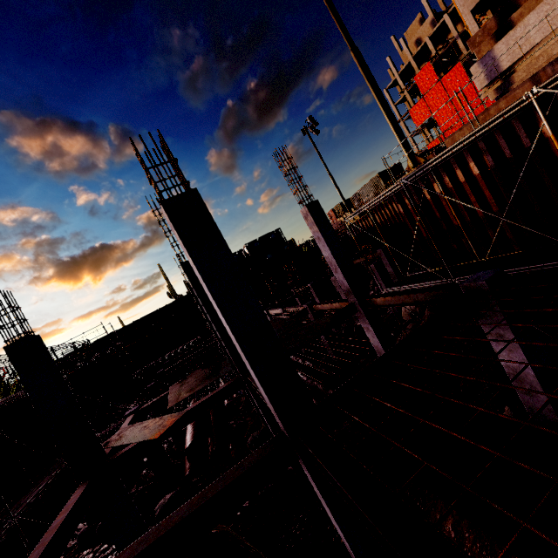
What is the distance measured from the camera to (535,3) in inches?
352

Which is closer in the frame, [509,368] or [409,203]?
[509,368]

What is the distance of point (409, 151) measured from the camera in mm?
11625

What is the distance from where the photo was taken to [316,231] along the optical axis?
35.0 ft

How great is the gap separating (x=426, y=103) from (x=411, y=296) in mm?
67567

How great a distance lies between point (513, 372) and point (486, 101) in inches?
2279

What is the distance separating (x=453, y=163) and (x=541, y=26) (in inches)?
179

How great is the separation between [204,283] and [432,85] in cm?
6595

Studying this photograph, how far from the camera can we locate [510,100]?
340 inches

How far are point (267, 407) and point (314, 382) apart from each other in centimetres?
279

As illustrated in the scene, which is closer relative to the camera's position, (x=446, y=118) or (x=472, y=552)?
(x=472, y=552)

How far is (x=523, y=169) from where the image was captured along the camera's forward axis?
7961mm

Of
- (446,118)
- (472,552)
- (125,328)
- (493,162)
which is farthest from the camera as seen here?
(446,118)

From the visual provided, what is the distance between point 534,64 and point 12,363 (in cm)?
1826

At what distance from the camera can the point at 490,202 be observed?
30.3 ft

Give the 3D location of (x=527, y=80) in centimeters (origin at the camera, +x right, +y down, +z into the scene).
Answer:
(722, -577, 812)

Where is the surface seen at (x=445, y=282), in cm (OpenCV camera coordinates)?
(608, 11, 1016)

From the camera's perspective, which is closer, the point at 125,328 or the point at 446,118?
the point at 125,328

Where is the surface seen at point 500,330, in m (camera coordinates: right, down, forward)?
(4.79, 1.12, 6.05)

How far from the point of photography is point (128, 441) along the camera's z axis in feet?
28.2

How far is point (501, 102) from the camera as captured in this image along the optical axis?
8.84 meters

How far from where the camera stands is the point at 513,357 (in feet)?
19.9

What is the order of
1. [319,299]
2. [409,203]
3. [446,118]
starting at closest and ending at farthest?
1. [409,203]
2. [319,299]
3. [446,118]
